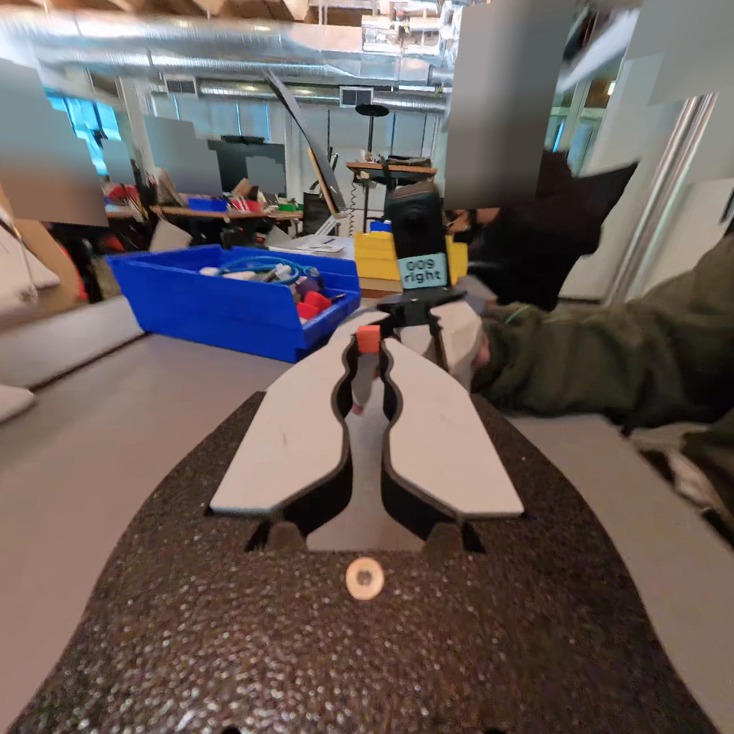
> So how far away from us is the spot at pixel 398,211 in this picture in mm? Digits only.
240
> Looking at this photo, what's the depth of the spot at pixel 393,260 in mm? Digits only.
783
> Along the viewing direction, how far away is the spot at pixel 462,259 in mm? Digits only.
769
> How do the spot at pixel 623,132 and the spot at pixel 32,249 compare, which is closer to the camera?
spot at pixel 32,249
